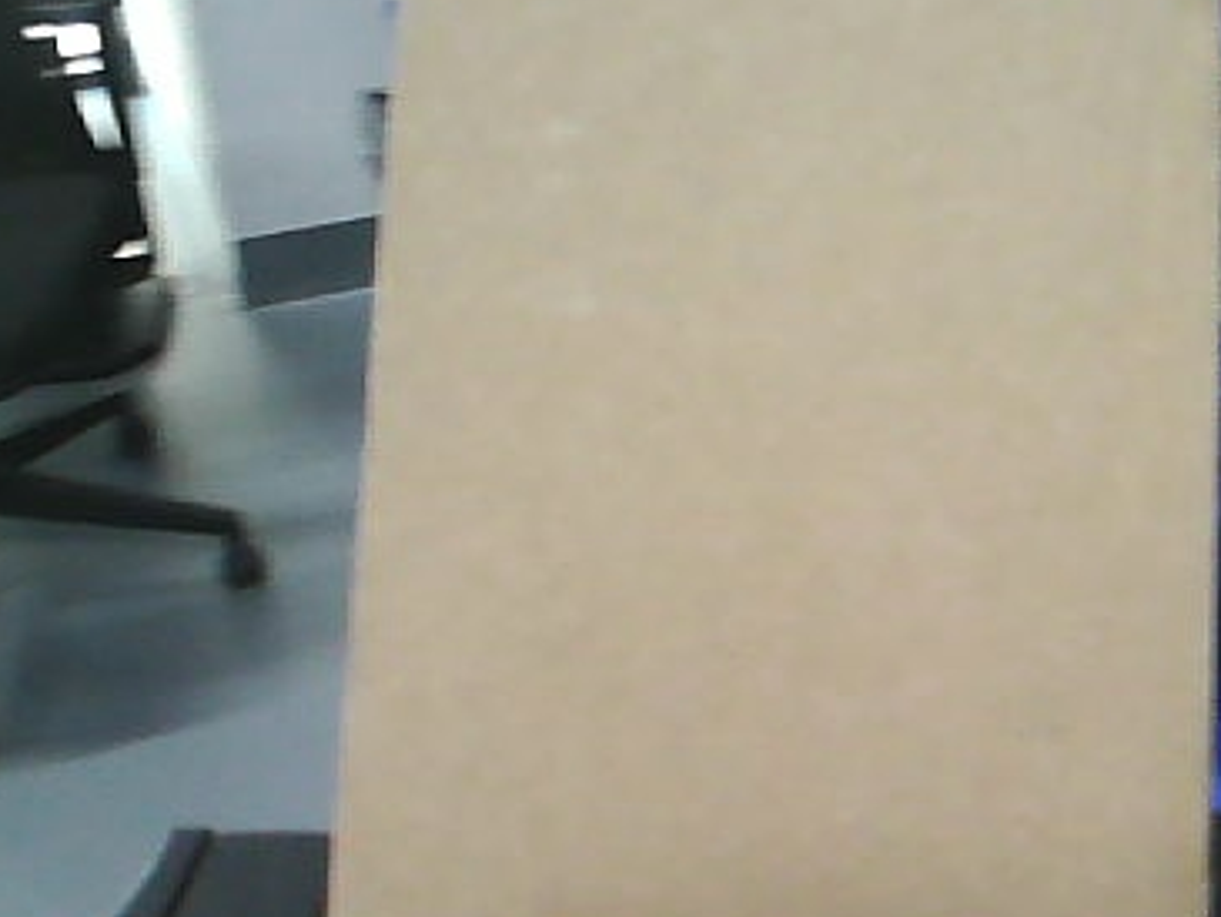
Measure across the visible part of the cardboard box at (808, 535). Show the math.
Actual size ≈ 4.4 cm
Endpoints: (363, 526), (1216, 544)
Size in the image = √((1216 − 363)² + (544 − 526)²) = 853 px
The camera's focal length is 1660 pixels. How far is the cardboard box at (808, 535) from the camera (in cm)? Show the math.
Depth = focal length × actual size ÷ size in the image = 1660 × 4.4 ÷ 853 = 8.6 cm
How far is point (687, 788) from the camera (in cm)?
8.5
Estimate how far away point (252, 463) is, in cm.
217.6
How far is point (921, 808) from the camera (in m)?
0.085
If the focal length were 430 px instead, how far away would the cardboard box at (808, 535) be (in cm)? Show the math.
Depth = focal length × actual size ÷ size in the image = 430 × 4.4 ÷ 853 = 2.2 cm
